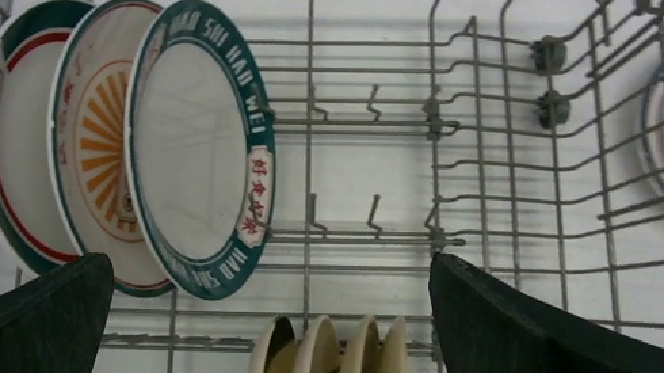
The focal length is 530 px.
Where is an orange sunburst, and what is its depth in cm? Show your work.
Pixel: (103, 144)
Edge pixels: (102, 5), (110, 257)
Span in the image = sqrt((110 - 102)**2 + (257 - 5)**2) = 252 px
Real span ~ 15.0 cm
Depth = focal length * real span / span in the image = 530 * 15.0 / 252 = 31.5 cm
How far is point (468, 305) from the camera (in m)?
0.12
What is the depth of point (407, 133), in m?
0.48
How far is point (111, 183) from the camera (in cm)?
33.9
